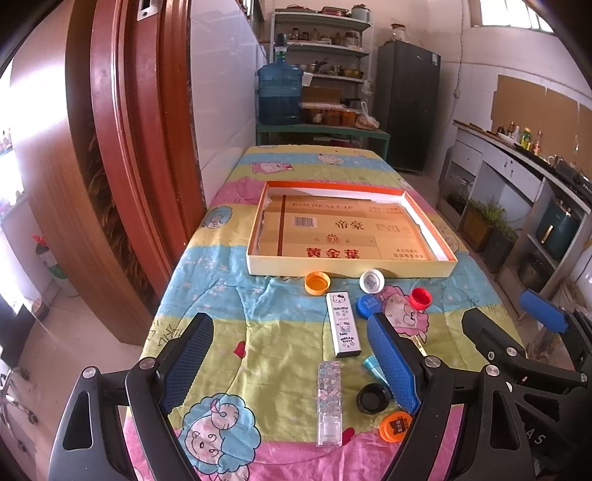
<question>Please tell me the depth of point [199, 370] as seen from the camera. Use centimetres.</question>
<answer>18.9 cm.</answer>
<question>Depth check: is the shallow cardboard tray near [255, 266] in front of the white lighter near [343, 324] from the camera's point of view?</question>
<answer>No.</answer>
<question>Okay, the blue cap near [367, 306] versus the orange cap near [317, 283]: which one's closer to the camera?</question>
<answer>The blue cap.</answer>
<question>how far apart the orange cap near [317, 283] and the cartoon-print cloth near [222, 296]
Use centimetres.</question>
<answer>11.8 cm.</answer>
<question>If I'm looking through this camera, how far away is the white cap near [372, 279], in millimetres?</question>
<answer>277 mm.</answer>
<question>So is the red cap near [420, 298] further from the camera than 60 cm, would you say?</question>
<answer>No.</answer>
